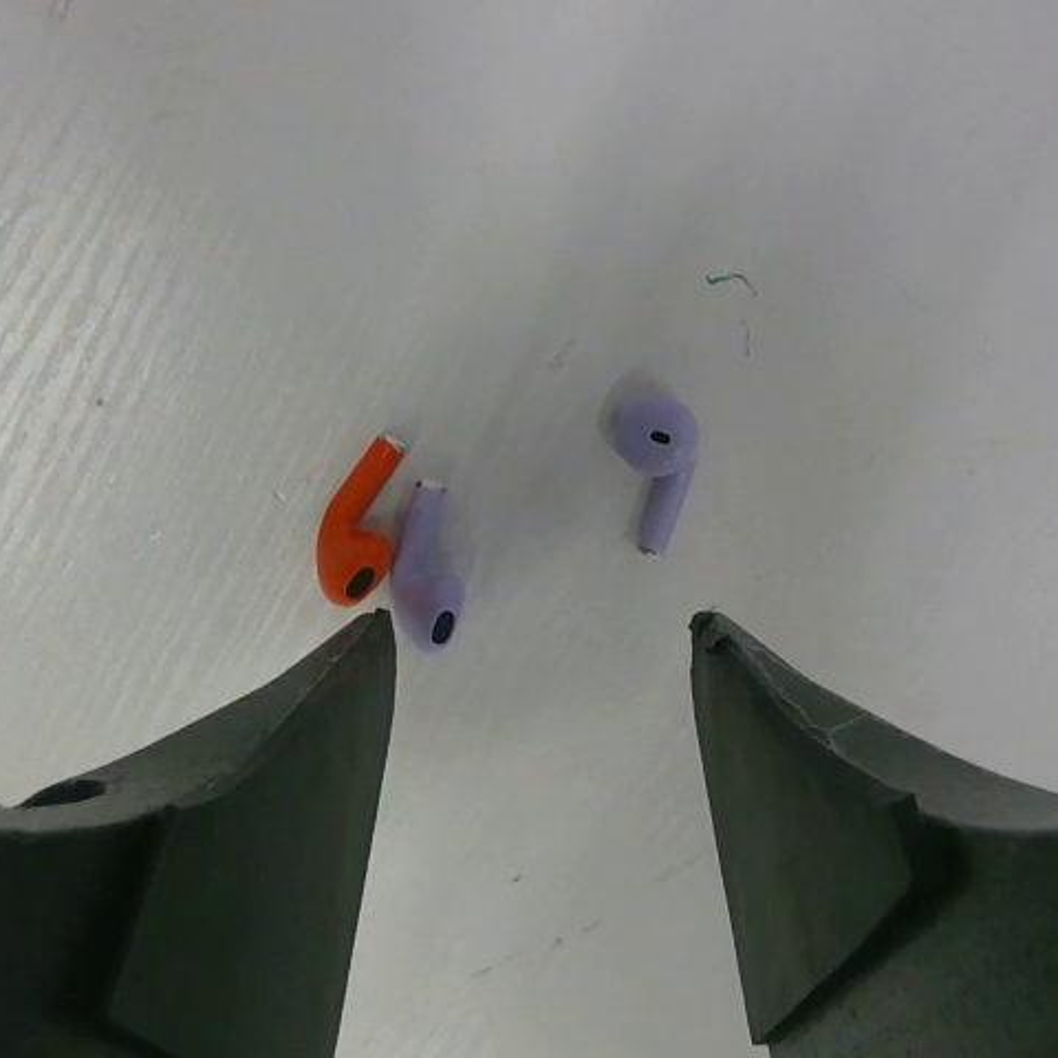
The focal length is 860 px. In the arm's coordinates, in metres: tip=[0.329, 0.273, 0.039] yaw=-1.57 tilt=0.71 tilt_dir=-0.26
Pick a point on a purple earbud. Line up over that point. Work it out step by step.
Purple earbud: at (428, 594)
Spot straight below the gripper: (514, 587)
Error right in the picture ≈ -0.018 m
Error up in the picture ≈ 0.001 m
Picture right, in the arm's axes = (cos(yaw), sin(yaw)) = (cos(-1.57), sin(-1.57)) = (0.001, -1.000)
Picture up, in the arm's axes = (-sin(yaw), cos(yaw)) = (1.000, 0.001)
Move = error right · picture right + error up · picture up = -0.018 · (0.001, -1.000) + 0.001 · (1.000, 0.001) = (0.001, 0.018) m
Target = tip + move = (0.329, 0.273) + (0.001, 0.018) = (0.330, 0.291) m
Length of the move = √(0.001² + 0.018²) = 0.018 m
Lined up already (within 0.02 m)? 0.018 < 0.02, so yes
